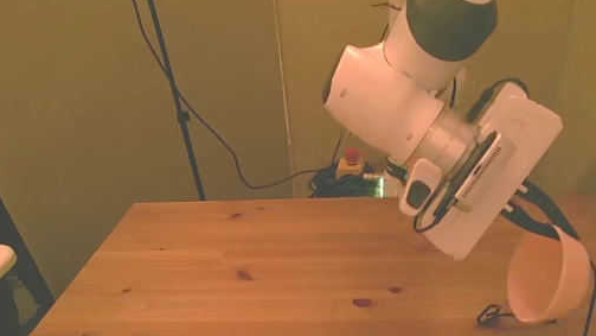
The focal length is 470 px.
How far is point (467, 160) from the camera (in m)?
0.525
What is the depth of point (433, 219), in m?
0.550
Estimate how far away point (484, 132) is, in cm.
52.7
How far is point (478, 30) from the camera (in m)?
0.483
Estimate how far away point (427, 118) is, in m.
0.509
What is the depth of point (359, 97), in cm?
50.9
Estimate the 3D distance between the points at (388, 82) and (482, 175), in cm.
15.1
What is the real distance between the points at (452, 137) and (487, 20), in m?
0.122
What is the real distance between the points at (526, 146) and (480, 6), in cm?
15.7
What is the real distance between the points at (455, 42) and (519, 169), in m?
0.157
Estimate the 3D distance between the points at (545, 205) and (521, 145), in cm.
7.7
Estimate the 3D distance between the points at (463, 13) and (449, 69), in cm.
6.7
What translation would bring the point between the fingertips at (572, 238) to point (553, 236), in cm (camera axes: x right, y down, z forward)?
-2.7, -0.1, -0.9
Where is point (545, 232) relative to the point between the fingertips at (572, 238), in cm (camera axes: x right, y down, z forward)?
-3.6, -0.7, -0.9
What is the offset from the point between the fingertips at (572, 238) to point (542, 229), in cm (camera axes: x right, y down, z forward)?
-4.1, -1.0, -0.9
